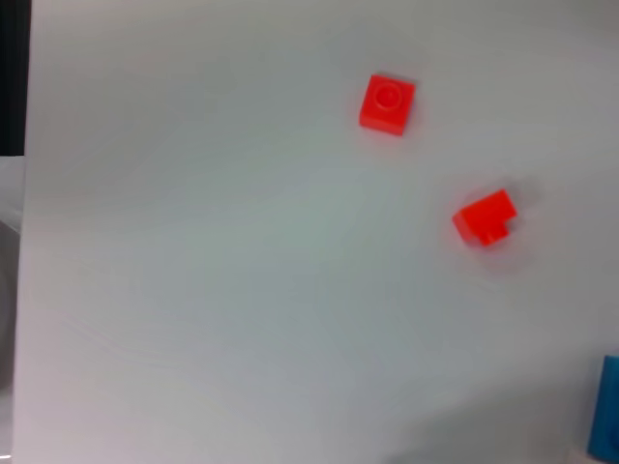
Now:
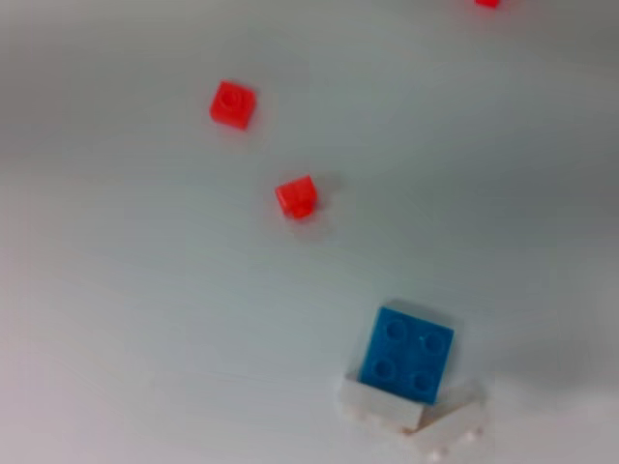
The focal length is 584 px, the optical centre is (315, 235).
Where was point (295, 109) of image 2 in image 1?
[465, 103]
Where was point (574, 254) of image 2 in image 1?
out of view
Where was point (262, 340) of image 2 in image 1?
[452, 407]
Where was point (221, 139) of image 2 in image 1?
[374, 148]
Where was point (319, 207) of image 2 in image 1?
[512, 227]
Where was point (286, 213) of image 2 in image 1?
[470, 240]
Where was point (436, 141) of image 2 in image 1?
out of view
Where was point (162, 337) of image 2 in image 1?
[322, 406]
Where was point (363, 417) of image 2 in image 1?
out of view
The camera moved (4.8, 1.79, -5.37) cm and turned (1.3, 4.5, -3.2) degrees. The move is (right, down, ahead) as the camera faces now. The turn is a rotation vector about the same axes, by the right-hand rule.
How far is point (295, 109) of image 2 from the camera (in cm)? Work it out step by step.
In image 1: (465, 103)
Lens distortion: small
Corrected for the turn = (465, 103) rotated by (-1.3, -4.5, 3.2) degrees = (423, 126)
Shift in x = 423 − 295 = 128 px
Pixels from centre = 423 − 315 = 108 px
Depth = (focal length × move right − pixels from centre × move ahead) / shift = (584 × 4.8 − 108 × (-5.37)) / 128 = (2803.2 − (-579.96)) / 128 = 3383.16 / 128 = 26.4 cm
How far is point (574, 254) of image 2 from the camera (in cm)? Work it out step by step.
In image 1: out of view, so can't triangulate
Depth ≈ 25.5 cm
